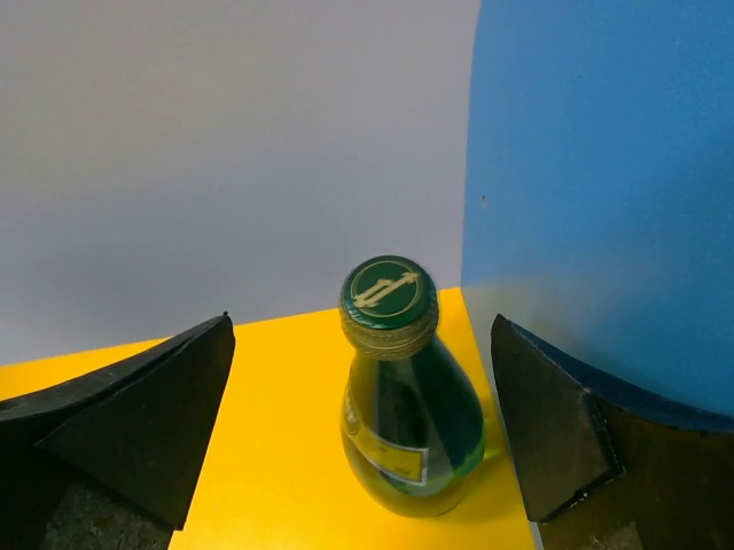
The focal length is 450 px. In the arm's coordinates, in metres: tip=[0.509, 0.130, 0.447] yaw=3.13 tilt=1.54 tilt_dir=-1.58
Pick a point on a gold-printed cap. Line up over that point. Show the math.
Gold-printed cap: at (390, 291)
Spot straight below the gripper: (360, 328)
Error right in the picture ≈ 0.013 m
Error up in the picture ≈ -0.007 m (measured parallel to the ground, though from here the point appears above the landing spot)
Picture right, in the arm's axes = (cos(yaw), sin(yaw)) = (cos(3.13), sin(3.13)) = (-1.000, 0.012)
Picture up, in the arm's axes = (-sin(yaw), cos(yaw)) = (-0.012, -1.000)
Move = error right × picture right + error up × picture up = 0.013 × (-1.000, 0.012) + (-0.007) × (-0.012, -1.000) = (-0.013, 0.007) m
Target = tip + move = (0.509, 0.130) + (-0.013, 0.007) = (0.496, 0.137) m
Length of the move = √((-0.013)² + 0.007²) = 0.015 m
Already lined up (within 0.02 m)? 0.015 < 0.02, so yes
